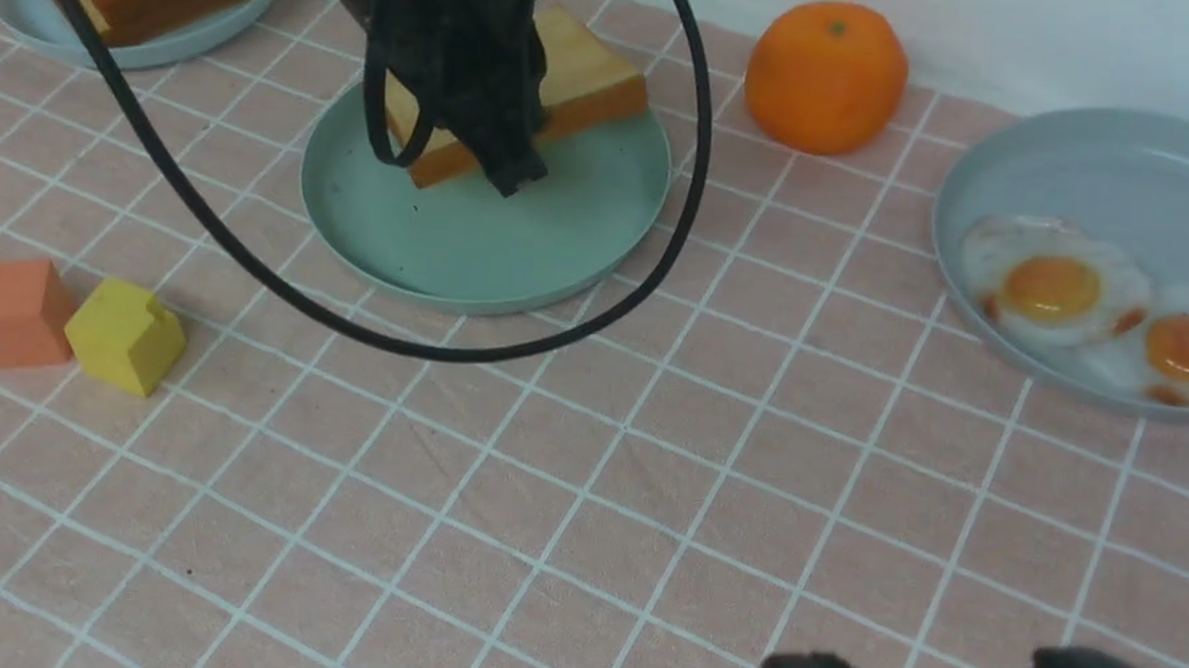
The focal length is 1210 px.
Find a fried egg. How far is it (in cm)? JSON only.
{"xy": [1058, 285], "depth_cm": 54.7}
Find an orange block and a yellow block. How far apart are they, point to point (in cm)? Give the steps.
Orange block: at (19, 301), depth ≈ 55.6 cm
Yellow block: at (126, 331), depth ≈ 54.2 cm
Gap across the image ≈ 5.5 cm
Depth gap = 55.6 − 54.2 = 1.4 cm
Straight-line distance = √(gap across the image² + depth gap²) = √(5.5² + 1.4²) = 5.7 cm
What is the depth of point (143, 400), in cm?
56.6
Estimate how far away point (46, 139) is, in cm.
67.9
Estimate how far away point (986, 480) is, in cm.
50.9
